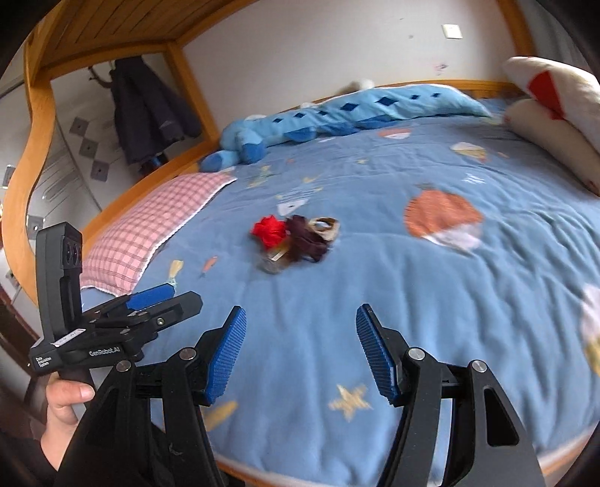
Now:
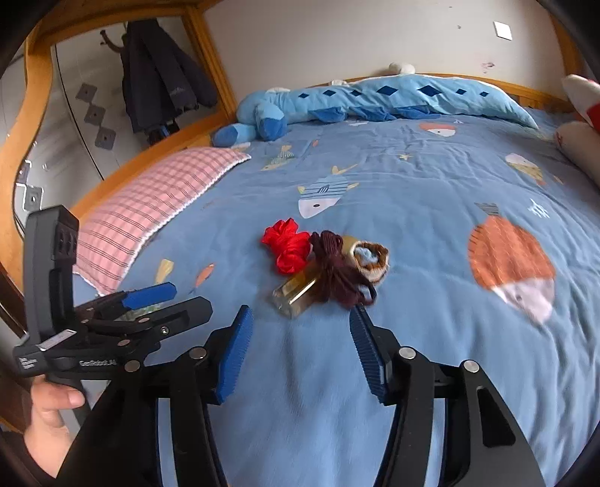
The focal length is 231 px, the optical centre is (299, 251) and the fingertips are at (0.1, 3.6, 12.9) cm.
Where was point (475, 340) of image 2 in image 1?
[407, 267]
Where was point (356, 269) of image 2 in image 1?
[315, 233]
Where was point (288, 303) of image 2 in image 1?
[273, 263]
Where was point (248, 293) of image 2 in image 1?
[244, 268]
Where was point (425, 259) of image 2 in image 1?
[369, 227]
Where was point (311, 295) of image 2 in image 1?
[288, 257]
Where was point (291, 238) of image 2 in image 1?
[272, 225]
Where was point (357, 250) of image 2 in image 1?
[316, 222]
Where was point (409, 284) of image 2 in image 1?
[357, 242]
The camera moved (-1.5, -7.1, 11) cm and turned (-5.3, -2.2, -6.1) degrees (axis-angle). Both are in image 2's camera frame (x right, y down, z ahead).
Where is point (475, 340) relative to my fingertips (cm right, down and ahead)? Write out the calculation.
In image 1: (407, 267)
Lens distortion: too large to triangulate
Depth by eye ~ 14.9 cm
Right of the camera ~ 15.7 cm
Down from the camera ~ 7.9 cm
Offset = (right, down, depth) - fingertips = (15.7, 7.9, 14.9) - (0.1, 3.6, 12.9) = (15.6, 4.3, 2.0) cm
Between the fingers? no
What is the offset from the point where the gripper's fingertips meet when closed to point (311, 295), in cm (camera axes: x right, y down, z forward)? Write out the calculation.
In image 1: (288, 257)
Lens distortion: small
Without the rotation = (288, 257) rotated by (5.3, 2.2, 6.1) degrees = (297, 235)
Disparity in y = 235 - 295 = -60 px
Pixels from centre = 235 - 251 = -16 px
Depth = (focal length * move down - pixels from centre * move ahead) / disparity = (231 * (-7.1) - (-16) * 11) / (-60) = (-1640.1 - (-176)) / (-60) = -1464.1 / (-60) = 24.4 cm
Right of the camera = (x - centre x) * depth / focal length = (311 - 299) * 24.4 / 231 = 1.3 cm
Down from the camera = (y - centre y) * depth / focal length = (295 - 251) * 24.4 / 231 = 4.6 cm
Offset = (right, down, depth) - fingertips = (1.3, 4.6, 24.4) - (0.1, 3.6, 12.9) = (1.2, 1.0, 11.5) cm
Between the fingers? no
